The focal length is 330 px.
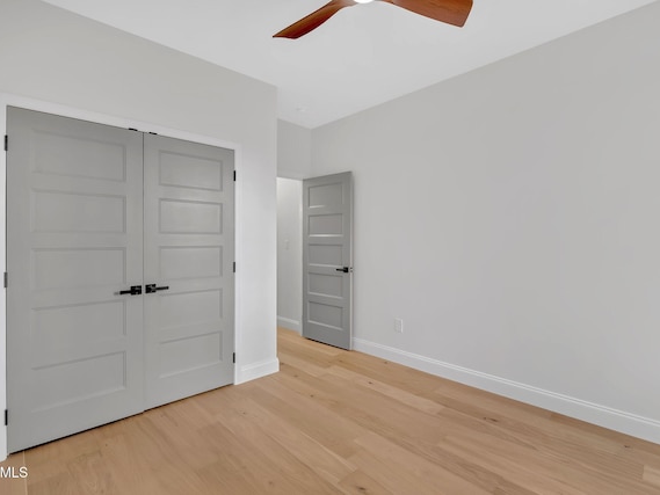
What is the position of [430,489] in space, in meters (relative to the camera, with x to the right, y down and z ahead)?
(0.54, 1.30, 1.75)

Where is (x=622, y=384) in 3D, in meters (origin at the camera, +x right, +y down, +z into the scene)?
(2.08, 0.97, 2.29)

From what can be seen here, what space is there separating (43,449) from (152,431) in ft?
2.03

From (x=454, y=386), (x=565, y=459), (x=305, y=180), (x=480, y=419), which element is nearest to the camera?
(x=565, y=459)

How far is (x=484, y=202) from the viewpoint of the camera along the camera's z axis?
300cm

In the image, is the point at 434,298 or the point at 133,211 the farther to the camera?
the point at 434,298

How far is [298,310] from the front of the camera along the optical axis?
4821mm

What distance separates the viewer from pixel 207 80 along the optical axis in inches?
115

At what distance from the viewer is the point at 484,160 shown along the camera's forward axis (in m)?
2.99

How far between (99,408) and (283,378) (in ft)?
4.80

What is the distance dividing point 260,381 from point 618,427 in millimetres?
2845

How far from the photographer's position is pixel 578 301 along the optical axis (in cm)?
248

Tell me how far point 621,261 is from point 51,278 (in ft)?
12.9

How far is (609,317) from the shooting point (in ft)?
7.70

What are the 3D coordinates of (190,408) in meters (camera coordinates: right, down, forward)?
(-1.11, 1.29, 2.66)

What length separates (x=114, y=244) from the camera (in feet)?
8.02

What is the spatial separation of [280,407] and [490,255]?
224 cm

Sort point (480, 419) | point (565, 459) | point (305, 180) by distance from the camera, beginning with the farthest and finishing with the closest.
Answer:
point (305, 180) → point (480, 419) → point (565, 459)

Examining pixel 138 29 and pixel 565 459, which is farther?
pixel 138 29

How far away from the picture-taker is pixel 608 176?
2.35 metres

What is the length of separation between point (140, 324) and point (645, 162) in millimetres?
3831

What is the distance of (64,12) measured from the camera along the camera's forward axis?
226 centimetres

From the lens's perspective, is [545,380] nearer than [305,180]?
Yes
